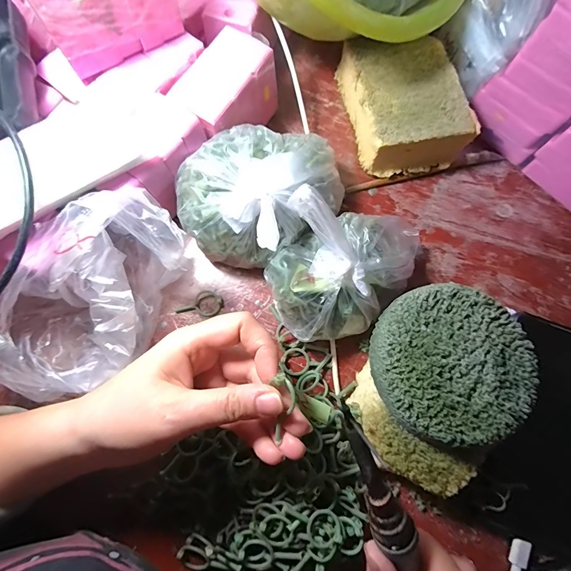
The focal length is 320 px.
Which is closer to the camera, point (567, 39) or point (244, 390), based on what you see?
point (244, 390)

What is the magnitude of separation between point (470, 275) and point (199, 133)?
0.847 feet

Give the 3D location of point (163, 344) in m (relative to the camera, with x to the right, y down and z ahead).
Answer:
(-0.075, 0.036, 0.199)

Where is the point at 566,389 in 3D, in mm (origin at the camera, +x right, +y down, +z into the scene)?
(222, 82, 256)

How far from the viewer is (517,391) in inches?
8.10

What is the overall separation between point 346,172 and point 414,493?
0.277 metres

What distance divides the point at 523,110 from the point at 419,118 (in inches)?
3.53

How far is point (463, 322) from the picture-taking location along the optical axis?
215 mm

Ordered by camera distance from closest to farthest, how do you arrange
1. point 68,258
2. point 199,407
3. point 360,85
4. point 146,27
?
point 199,407 < point 68,258 < point 146,27 < point 360,85

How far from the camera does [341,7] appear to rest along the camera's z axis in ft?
0.710

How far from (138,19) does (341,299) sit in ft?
0.828

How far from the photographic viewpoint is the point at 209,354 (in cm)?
20.4

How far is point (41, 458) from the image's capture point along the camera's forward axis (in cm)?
18.3

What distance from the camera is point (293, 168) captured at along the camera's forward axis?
0.807 feet

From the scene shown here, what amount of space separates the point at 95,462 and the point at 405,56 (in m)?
0.398

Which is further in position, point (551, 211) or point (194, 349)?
point (551, 211)

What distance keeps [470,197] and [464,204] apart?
0.034 feet

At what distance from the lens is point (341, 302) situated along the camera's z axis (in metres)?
0.241

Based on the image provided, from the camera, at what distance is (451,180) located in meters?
0.312

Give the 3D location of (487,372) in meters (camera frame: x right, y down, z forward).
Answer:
(0.128, 0.055, 0.206)

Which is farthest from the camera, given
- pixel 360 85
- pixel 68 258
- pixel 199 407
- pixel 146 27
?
pixel 360 85

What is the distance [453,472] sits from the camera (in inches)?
8.45
